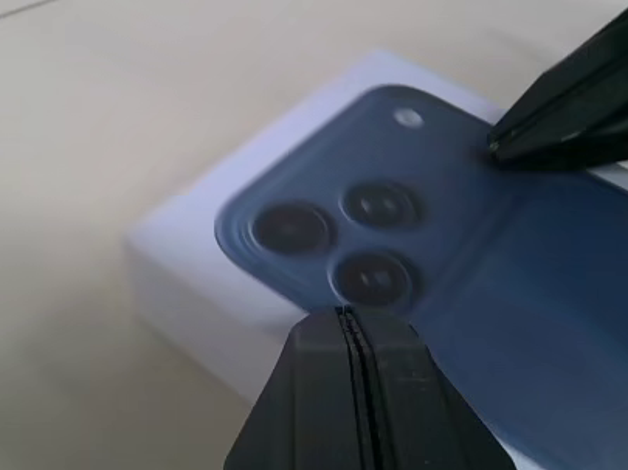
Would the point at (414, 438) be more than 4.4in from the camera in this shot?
No
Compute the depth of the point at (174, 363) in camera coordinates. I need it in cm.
Roughly 12.3cm from the viewpoint.
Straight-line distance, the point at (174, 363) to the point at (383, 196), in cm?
Looks like 5.7cm.
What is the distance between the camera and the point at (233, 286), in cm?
Its depth is about 11.6cm.
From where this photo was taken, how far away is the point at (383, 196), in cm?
13.4cm.
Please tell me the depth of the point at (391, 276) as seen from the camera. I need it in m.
The point at (391, 276) sits about 0.120m away.
